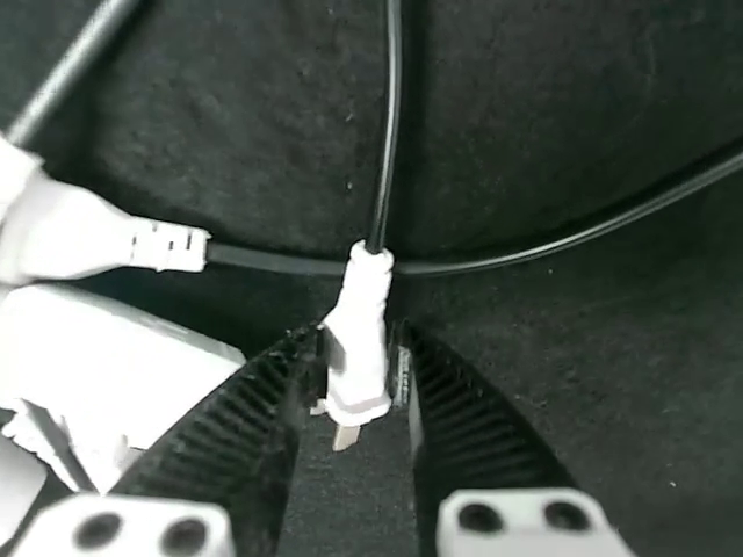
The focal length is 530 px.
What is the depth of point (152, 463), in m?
0.09
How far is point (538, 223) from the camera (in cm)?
11.4
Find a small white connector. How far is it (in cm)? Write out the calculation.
Pixel: (356, 400)
Edges: (326, 345), (385, 346)
Span in the image = √((385 − 326)² + (346 − 345)²) = 59 px
True span ≈ 1.4 cm
Distance = focal length × true span / span in the image = 530 × 1.4 / 59 = 12.6 cm
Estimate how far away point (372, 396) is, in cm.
12.0
